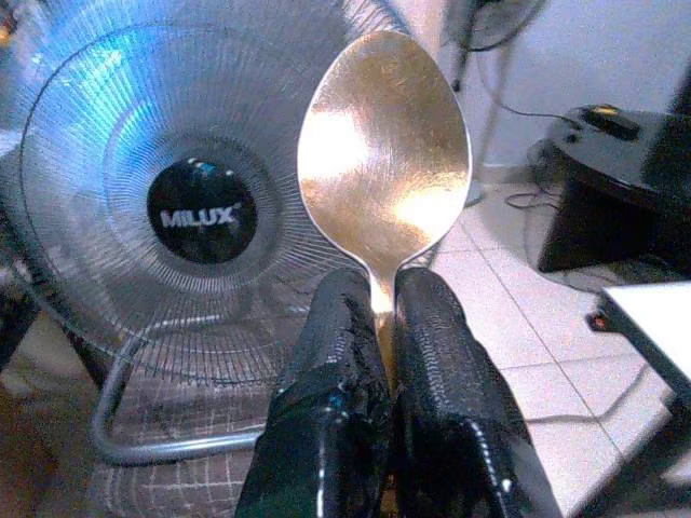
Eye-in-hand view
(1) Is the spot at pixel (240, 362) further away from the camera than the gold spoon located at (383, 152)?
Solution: Yes.
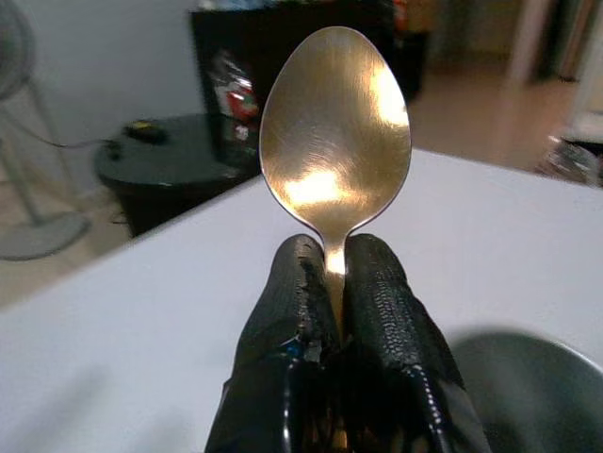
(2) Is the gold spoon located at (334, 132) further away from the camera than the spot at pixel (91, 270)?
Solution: No.
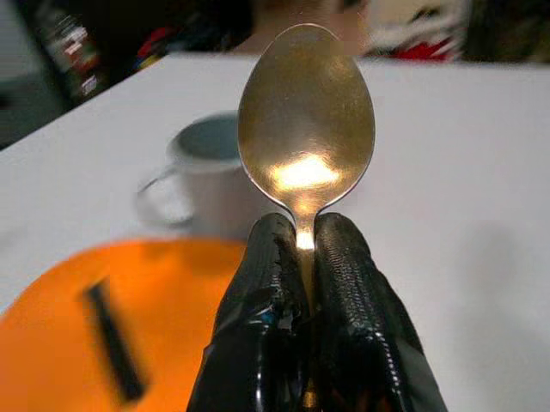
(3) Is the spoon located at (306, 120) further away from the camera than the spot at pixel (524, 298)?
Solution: No.
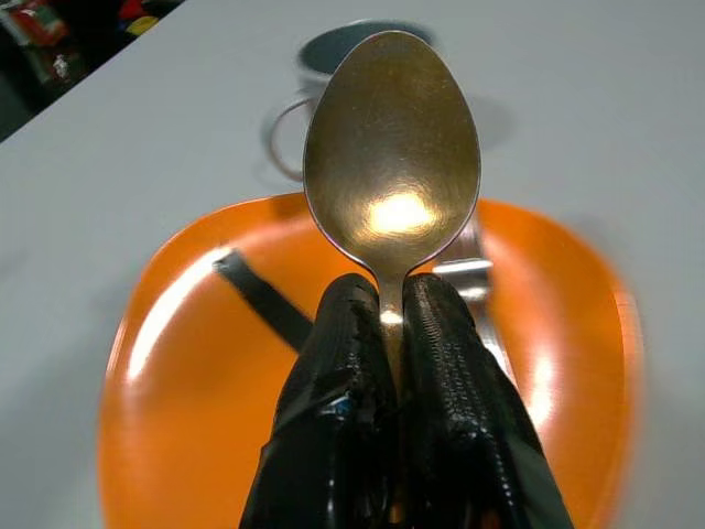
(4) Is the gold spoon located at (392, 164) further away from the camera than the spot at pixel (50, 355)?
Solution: No.
